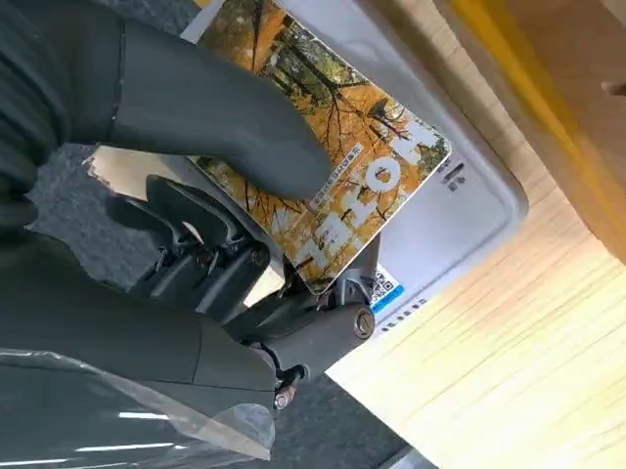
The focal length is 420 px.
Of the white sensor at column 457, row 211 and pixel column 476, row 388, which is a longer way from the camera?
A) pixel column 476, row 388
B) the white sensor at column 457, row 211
A)

